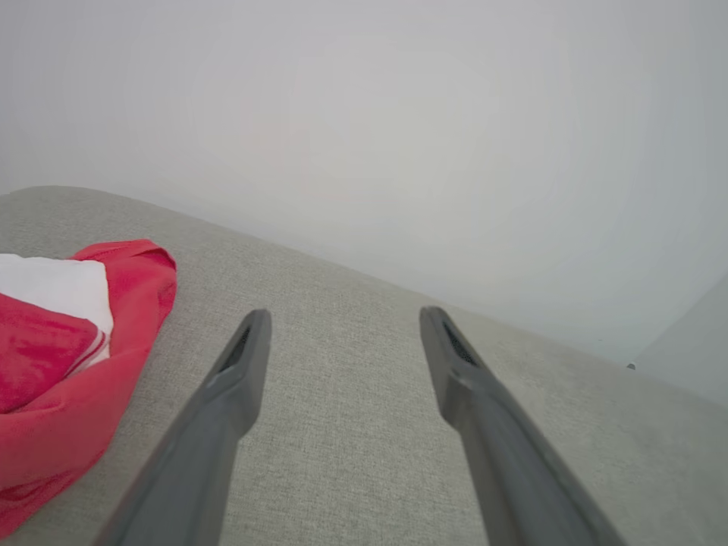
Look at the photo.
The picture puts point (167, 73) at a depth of 45.9 cm.
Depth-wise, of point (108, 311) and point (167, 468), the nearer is point (167, 468).
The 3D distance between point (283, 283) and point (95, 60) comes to 39.0 cm.
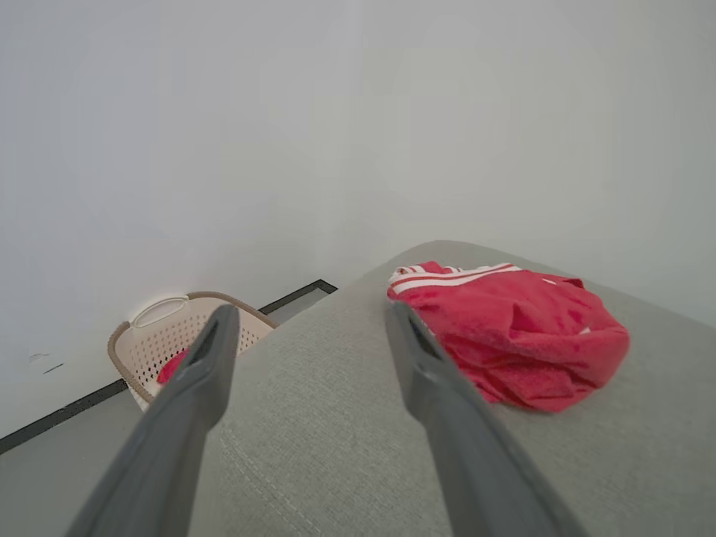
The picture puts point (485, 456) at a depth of 6.5 cm.
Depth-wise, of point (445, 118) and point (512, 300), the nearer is point (512, 300).
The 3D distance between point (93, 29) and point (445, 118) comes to 59.9 cm.
